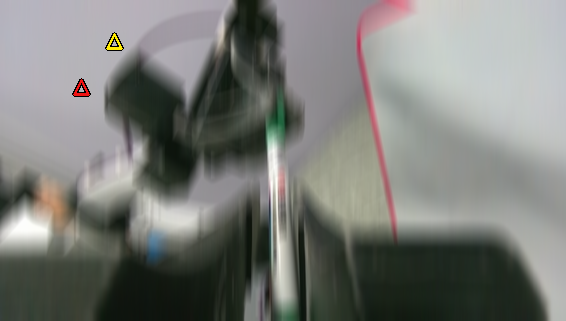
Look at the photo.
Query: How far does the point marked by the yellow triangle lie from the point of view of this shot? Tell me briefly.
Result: Somewhere near 61.8 centimetres.
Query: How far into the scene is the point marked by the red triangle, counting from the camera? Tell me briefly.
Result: About 63.9 centimetres from the camera.
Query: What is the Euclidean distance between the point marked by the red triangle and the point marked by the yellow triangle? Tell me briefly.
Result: roughly 13.0 centimetres
